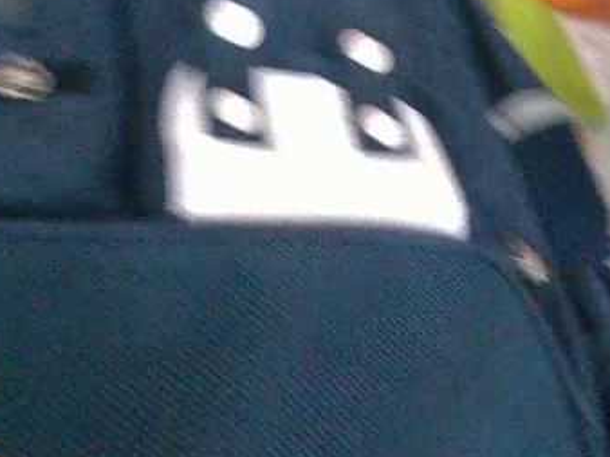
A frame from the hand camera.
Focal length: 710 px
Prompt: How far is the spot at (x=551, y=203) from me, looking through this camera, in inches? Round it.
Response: Its depth is about 12 in.

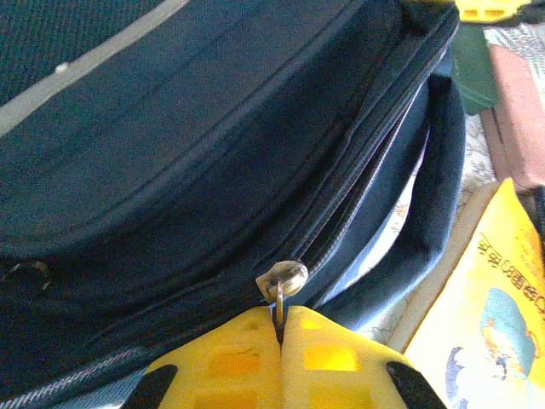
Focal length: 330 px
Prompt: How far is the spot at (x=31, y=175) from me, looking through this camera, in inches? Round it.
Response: Its depth is about 4 in.

